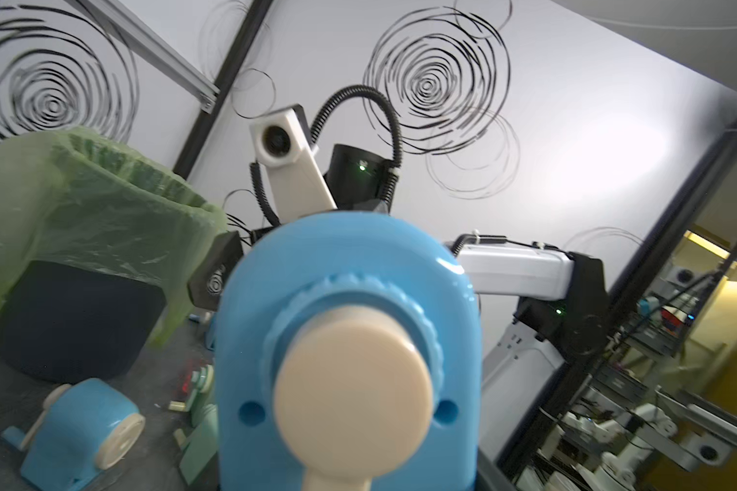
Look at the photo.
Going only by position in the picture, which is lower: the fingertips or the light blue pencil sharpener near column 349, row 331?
The fingertips.
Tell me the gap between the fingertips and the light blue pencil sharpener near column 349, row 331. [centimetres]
5.4cm.
